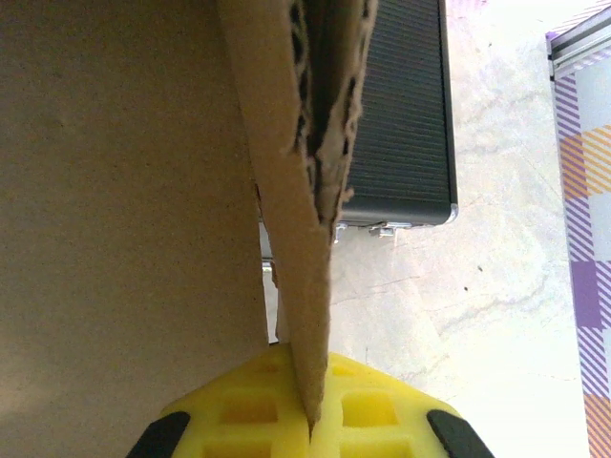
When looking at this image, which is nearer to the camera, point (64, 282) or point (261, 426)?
point (261, 426)

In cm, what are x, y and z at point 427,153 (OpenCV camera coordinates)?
(9.6, -5.9, 28.6)

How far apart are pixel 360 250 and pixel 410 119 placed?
0.380 feet

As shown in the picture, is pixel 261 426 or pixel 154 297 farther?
pixel 154 297

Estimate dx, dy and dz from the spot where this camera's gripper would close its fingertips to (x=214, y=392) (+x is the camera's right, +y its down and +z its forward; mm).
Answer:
(-18, -4, -22)

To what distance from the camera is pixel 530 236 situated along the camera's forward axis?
1.386 ft

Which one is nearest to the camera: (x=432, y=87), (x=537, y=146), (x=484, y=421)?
(x=432, y=87)

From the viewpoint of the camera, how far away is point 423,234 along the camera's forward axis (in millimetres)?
360

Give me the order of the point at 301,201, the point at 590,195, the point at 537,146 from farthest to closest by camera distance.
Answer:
1. the point at 590,195
2. the point at 537,146
3. the point at 301,201

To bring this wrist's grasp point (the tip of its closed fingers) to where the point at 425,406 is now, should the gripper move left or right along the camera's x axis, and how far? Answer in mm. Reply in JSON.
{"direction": "right", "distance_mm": 20}

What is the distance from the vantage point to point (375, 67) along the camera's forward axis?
0.900ft

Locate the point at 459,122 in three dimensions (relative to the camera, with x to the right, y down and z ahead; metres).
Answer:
(0.168, -0.114, 0.395)

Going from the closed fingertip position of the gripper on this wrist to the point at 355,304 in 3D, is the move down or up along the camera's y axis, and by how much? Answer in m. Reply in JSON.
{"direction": "down", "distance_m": 0.029}

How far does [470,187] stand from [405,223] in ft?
0.487

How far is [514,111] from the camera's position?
43.4 centimetres

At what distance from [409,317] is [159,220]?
0.914ft

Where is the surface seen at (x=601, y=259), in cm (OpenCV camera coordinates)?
(39.2, 3.7, 48.4)

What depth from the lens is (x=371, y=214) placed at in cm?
26.5

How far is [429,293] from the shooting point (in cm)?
35.6

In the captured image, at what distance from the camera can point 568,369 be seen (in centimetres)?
42.5

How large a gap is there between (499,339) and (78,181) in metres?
0.408

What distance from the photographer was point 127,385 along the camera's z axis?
0.421 ft

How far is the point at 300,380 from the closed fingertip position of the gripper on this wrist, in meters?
0.029

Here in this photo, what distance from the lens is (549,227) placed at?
0.438 metres

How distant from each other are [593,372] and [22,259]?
62.8 cm

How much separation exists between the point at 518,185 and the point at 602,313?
22.2 cm

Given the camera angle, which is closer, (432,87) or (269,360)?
(269,360)
